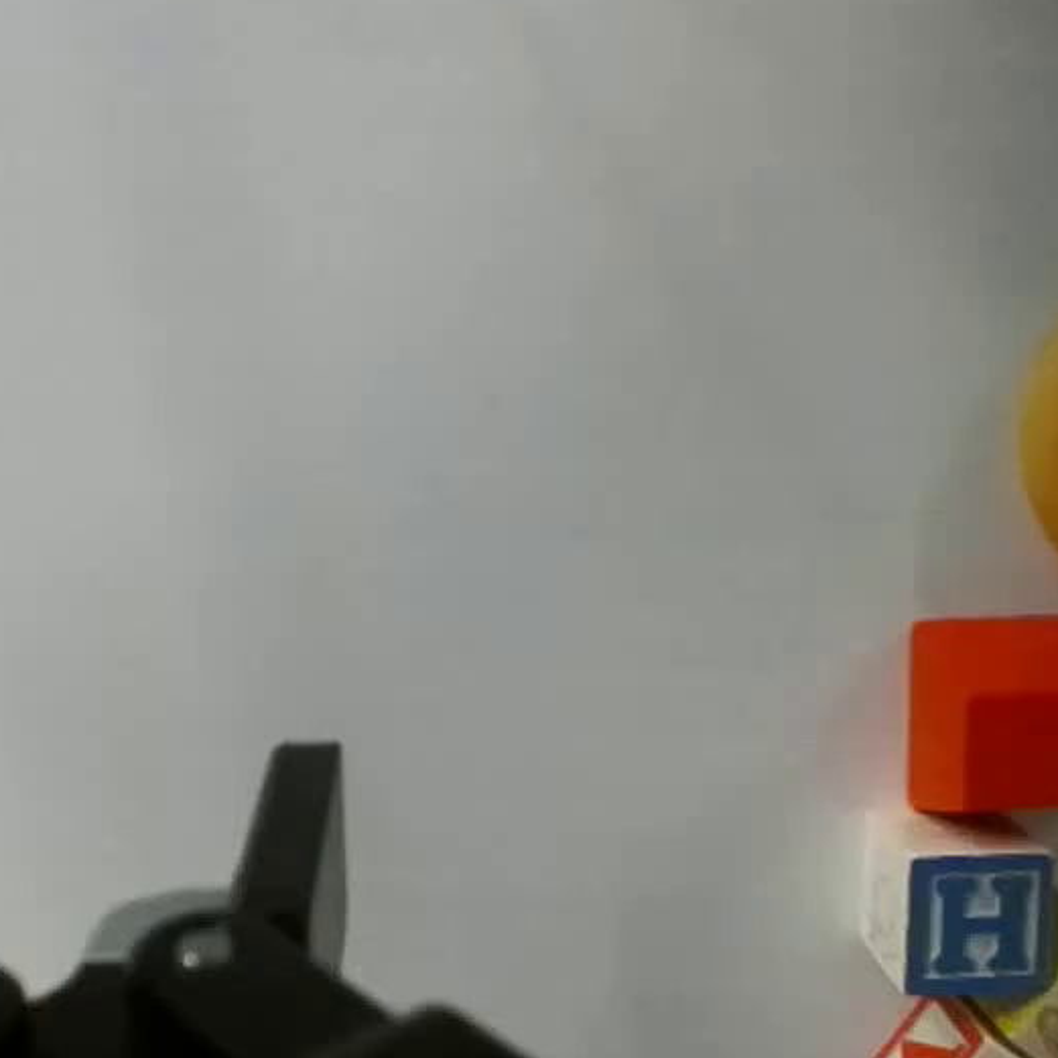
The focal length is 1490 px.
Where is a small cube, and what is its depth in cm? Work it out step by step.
Pixel: (959, 876)
Opposite edges: (956, 994), (961, 824)
Apparent size = sqrt((961 - 956)^2 + (994 - 824)^2) = 170 px
Actual size: about 3.3 cm
Distance from the camera = focal length * actual size / apparent size = 1490 * 3.3 / 170 = 28.9 cm
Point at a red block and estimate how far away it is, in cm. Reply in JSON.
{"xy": [1032, 689], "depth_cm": 27.7}
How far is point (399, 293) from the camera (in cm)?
29.2
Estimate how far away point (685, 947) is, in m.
0.321
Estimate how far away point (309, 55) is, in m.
0.283
